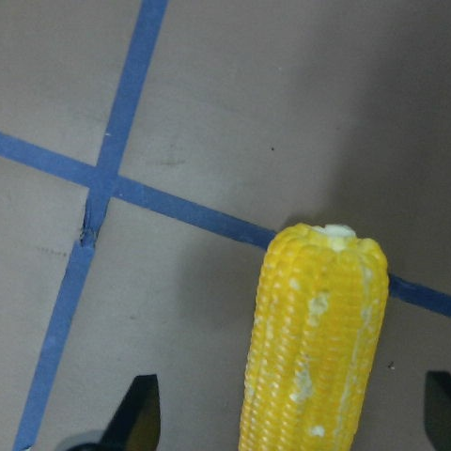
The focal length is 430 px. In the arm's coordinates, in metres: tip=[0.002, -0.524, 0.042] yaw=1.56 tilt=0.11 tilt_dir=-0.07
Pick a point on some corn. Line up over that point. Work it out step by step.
Corn: pixel (318, 338)
Going straight down, the gripper lands at: (287, 378)
Offset right in the picture: about 0.011 m
Offset up in the picture: about 0.017 m
Picture right, in the arm's axes = (cos(yaw), sin(yaw)) = (cos(1.56), sin(1.56)) = (0.011, 1.000)
Picture up, in the arm's axes = (-sin(yaw), cos(yaw)) = (-1.000, 0.011)
Move = offset right * picture right + offset up * picture up = 0.011 * (0.011, 1.000) + 0.017 * (-1.000, 0.011) = (-0.017, 0.011) m
New position = tip + move = (0.002, -0.524) + (-0.017, 0.011) = (-0.015, -0.513) m
Distance to move = sqrt((-0.017)^2 + 0.011^2) = 0.02025 m
Lined up before moving (within 0.02 m)? 0.02025 >= 0.02, so no
